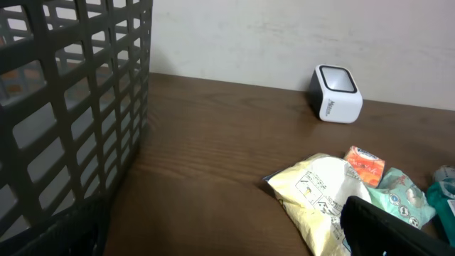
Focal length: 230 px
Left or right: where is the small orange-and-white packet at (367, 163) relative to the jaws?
Right.
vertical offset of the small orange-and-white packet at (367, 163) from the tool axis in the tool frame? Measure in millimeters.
Down: 124 millimeters.
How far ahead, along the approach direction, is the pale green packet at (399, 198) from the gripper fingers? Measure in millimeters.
Roughly 140 millimeters.
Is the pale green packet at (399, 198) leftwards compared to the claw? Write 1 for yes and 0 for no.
0
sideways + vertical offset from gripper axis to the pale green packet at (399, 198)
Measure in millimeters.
Right: 205 millimeters / down: 124 millimeters.
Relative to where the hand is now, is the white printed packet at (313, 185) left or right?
Right.
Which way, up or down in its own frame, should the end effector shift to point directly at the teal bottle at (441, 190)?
Down.
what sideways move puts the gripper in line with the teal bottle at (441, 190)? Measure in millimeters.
Right: 286 millimeters.
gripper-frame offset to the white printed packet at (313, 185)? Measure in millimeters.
Right: 101 millimeters / down: 109 millimeters / forward: 145 millimeters.
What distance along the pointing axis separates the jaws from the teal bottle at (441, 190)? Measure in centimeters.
Roughly 16.9 centimeters.
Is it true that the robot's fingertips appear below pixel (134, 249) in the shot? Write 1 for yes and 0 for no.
0.
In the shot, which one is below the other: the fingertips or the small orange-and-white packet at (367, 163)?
The fingertips.
